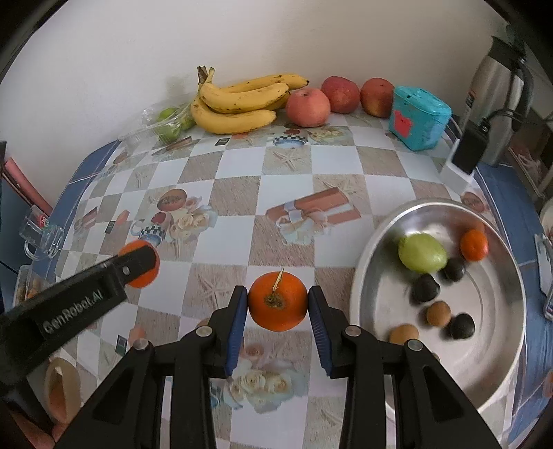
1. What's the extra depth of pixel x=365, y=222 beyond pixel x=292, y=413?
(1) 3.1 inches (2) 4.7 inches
(1) 3.1 inches
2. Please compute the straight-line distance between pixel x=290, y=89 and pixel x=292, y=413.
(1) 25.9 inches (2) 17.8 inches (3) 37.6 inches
(2) 17.8 inches
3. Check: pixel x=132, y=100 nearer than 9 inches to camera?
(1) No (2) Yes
(1) No
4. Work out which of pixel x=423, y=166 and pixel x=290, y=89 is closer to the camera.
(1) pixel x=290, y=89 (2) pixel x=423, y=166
(2) pixel x=423, y=166
